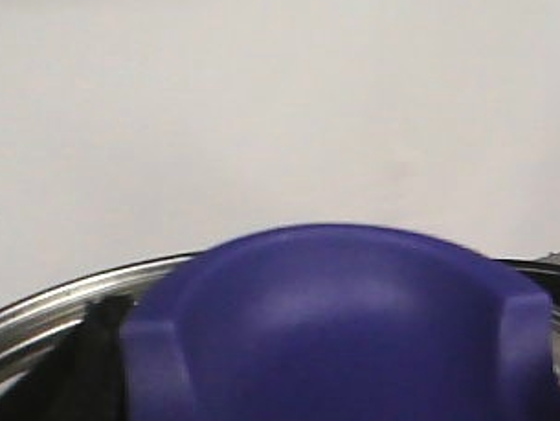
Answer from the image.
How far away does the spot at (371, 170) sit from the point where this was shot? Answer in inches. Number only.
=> 22.2
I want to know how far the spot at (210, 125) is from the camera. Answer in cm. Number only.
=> 51.0
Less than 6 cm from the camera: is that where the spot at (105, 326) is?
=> no
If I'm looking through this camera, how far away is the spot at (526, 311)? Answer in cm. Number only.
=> 11.5
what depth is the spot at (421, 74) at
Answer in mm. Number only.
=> 550
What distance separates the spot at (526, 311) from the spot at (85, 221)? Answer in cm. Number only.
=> 41.4
